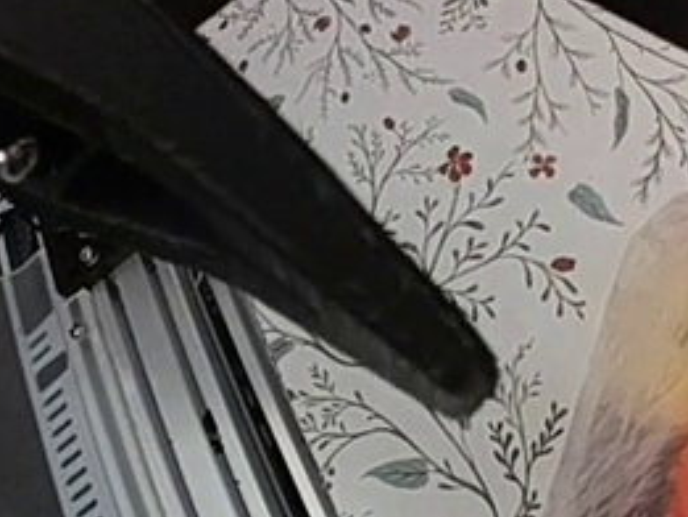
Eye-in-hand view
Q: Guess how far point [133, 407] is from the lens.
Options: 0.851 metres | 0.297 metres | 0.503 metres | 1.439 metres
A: 0.503 metres
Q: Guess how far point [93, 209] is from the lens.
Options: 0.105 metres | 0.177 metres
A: 0.105 metres
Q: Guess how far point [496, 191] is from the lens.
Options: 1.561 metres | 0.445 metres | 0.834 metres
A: 0.445 metres
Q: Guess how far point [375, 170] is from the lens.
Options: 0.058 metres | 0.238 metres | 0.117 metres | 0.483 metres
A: 0.483 metres
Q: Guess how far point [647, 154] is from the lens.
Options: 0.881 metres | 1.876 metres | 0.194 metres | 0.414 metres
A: 0.414 metres
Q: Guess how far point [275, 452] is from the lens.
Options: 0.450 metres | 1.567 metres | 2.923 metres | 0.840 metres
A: 0.450 metres
